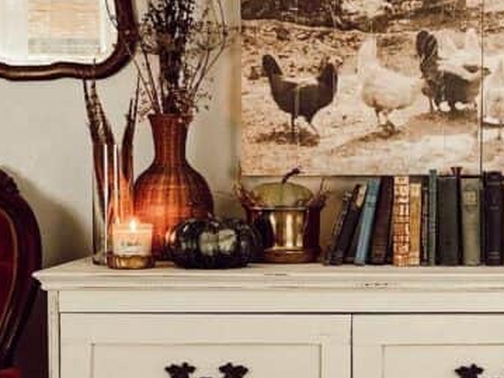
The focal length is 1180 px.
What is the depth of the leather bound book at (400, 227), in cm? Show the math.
Endpoints: (402, 176), (400, 266)
Physical size ≈ 22.8 cm
Size in pixels = √((402 - 400)² + (266 - 176)²) = 90 px
Distance = focal length · physical size / size in pixels = 1180 · 22.8 / 90 = 298.9 cm
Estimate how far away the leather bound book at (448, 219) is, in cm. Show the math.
Endpoints: (449, 174), (448, 265)
Physical size ≈ 23.1 cm
Size in pixels = √((449 - 448)² + (265 - 174)²) = 91 px
Distance = focal length · physical size / size in pixels = 1180 · 23.1 / 91 = 299.5 cm
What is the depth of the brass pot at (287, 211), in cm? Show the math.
Endpoints: (293, 169), (292, 263)
Physical size ≈ 23.8 cm
Size in pixels = √((293 - 292)² + (263 - 169)²) = 94 px
Distance = focal length · physical size / size in pixels = 1180 · 23.8 / 94 = 298.8 cm
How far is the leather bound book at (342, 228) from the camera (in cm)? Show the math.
Endpoints: (359, 182), (334, 264)
Physical size ≈ 22.1 cm
Size in pixels = √((359 - 334)² + (264 - 182)²) = 86 px
Distance = focal length · physical size / size in pixels = 1180 · 22.1 / 86 = 303.2 cm
